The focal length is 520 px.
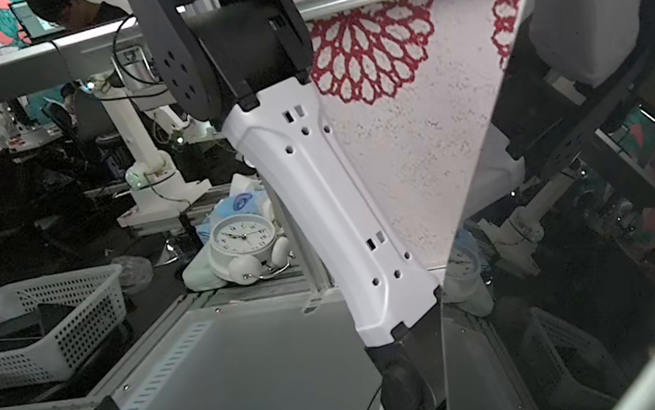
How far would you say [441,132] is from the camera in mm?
677

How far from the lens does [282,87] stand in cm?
40.6

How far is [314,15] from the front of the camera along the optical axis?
0.65 metres

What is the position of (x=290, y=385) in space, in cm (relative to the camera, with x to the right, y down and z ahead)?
(-3.8, 20.4, 65.6)

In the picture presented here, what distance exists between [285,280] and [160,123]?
1.775 feet

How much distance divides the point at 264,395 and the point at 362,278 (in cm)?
32.1

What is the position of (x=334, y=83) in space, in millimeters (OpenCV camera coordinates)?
(16, -145, 702)

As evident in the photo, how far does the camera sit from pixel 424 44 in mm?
637

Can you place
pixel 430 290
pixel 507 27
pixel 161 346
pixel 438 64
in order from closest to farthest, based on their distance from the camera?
pixel 430 290 < pixel 507 27 < pixel 438 64 < pixel 161 346

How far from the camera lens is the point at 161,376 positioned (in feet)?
2.61

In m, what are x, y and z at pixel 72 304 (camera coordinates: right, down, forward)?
(-0.525, 0.209, 1.346)

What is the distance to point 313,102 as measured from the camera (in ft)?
1.36

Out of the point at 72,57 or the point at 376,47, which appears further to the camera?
the point at 72,57

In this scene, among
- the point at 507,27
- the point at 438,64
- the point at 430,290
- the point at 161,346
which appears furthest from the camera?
the point at 161,346

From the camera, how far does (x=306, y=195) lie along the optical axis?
0.40m

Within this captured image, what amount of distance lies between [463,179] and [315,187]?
353 millimetres

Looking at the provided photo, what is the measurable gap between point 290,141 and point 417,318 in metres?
0.15

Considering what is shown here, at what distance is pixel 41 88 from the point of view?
0.95 metres

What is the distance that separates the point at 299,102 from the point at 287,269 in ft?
1.78

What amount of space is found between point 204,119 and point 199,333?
522mm

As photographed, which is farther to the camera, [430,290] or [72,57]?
[72,57]

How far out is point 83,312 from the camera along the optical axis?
46.84 inches
